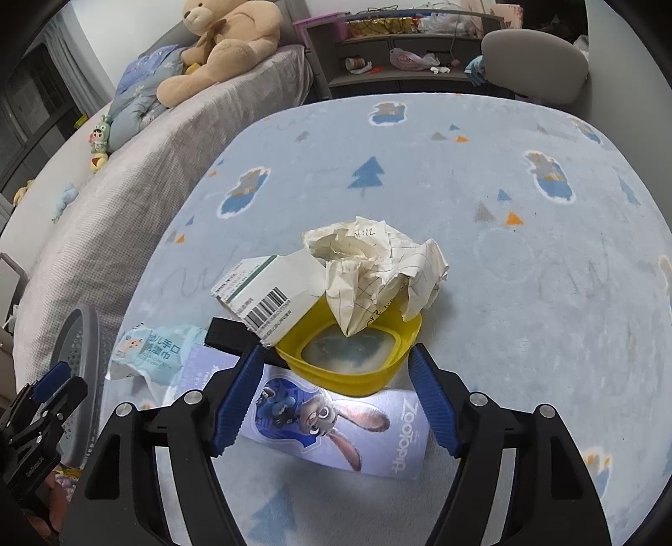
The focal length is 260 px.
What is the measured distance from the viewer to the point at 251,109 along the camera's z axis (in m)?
0.74

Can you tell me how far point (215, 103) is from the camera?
596 mm

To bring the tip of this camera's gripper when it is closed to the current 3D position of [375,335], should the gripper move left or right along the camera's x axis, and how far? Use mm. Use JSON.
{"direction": "right", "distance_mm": 21}

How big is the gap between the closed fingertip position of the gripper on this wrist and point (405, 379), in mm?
44

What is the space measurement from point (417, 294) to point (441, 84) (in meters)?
1.16

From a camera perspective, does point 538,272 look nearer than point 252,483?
No

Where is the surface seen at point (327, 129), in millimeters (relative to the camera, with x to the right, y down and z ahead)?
(-13, -211, 316)

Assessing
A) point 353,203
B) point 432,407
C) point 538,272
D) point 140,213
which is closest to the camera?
point 432,407

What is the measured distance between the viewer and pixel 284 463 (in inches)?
4.98

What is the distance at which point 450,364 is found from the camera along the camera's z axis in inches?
5.32

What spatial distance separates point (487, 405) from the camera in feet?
0.22

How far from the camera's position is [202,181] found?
13.30 inches

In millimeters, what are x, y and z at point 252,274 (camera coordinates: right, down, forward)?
(-42, -3, 123)

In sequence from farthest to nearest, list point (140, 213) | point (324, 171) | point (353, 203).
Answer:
point (140, 213) > point (324, 171) > point (353, 203)

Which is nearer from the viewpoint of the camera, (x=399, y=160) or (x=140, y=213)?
(x=399, y=160)

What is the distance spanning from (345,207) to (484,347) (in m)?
0.16

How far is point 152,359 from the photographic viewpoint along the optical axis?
0.492 feet

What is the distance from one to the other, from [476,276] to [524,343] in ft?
0.19

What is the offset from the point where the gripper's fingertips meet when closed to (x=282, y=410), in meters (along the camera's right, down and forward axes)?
(-0.028, 0.028, -0.014)

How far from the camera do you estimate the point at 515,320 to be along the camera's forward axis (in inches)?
5.31

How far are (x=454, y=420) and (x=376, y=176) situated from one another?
0.22 m

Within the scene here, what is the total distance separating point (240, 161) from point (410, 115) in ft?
0.83

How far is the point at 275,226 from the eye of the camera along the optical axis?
232 millimetres

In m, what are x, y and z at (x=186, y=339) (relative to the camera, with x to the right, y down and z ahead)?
(-0.119, 0.046, 0.176)

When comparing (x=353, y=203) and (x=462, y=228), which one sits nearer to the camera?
(x=462, y=228)

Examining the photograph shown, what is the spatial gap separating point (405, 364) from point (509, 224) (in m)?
0.14

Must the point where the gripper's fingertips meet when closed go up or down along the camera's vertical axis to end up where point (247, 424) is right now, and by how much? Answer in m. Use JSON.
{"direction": "down", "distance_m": 0.039}
